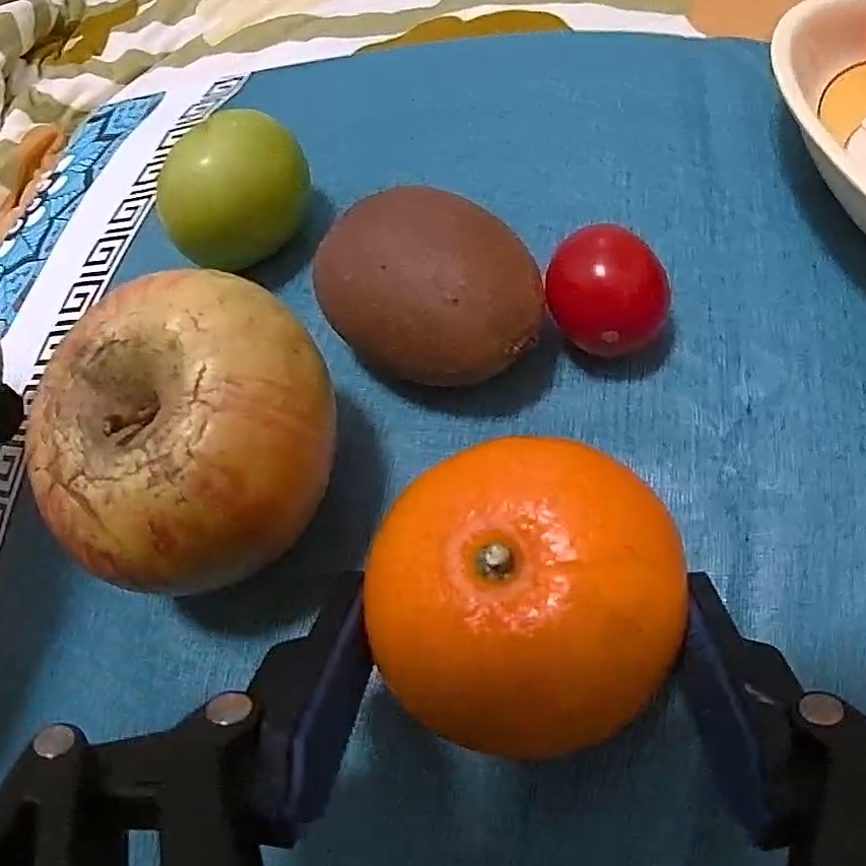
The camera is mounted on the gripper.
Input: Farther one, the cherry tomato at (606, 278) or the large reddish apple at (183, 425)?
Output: the cherry tomato
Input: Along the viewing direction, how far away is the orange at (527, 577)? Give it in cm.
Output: I'd estimate 8.8 centimetres.
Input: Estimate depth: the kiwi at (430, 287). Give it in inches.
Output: Roughly 5.3 inches.
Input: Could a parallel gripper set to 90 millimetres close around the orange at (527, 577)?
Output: Yes
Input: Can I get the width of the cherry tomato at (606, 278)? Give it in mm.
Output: My estimate is 28 millimetres.
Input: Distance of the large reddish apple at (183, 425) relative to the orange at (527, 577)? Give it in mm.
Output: Just about 66 millimetres.
